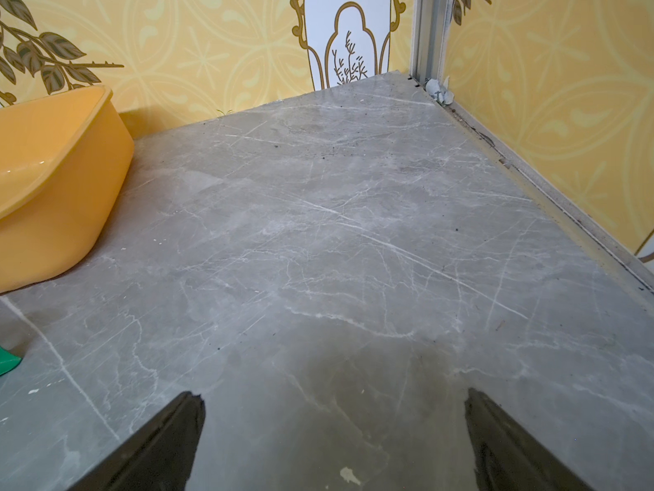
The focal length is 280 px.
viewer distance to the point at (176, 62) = 390 millimetres.
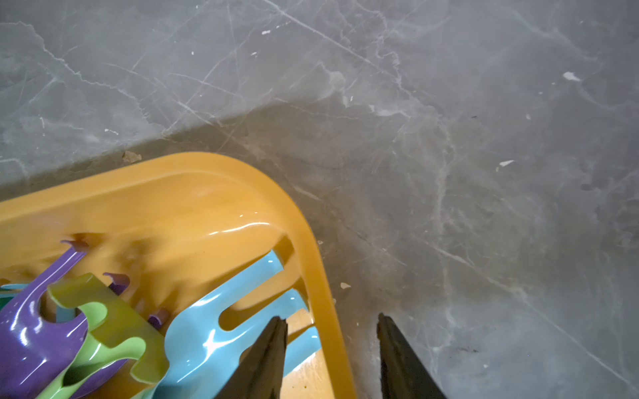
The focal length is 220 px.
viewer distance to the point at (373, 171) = 154 millimetres.
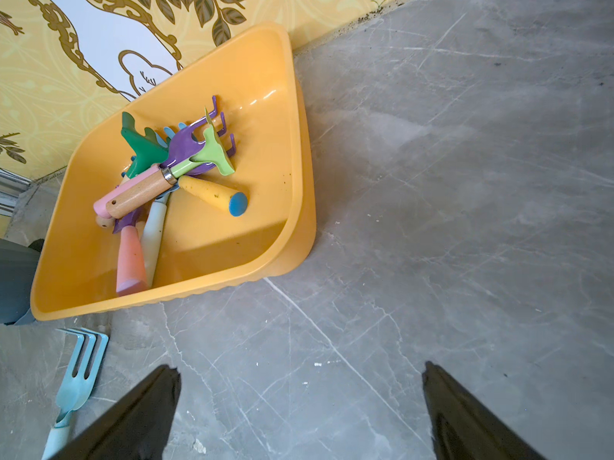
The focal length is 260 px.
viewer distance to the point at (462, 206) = 209 millimetres.
